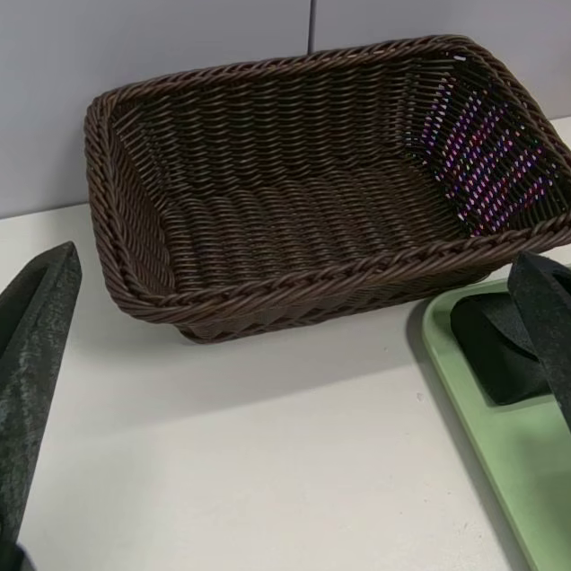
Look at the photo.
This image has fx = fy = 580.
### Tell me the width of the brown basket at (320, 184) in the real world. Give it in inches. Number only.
7.4

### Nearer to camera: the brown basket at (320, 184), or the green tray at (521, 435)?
green tray

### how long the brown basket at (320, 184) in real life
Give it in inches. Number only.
11.8

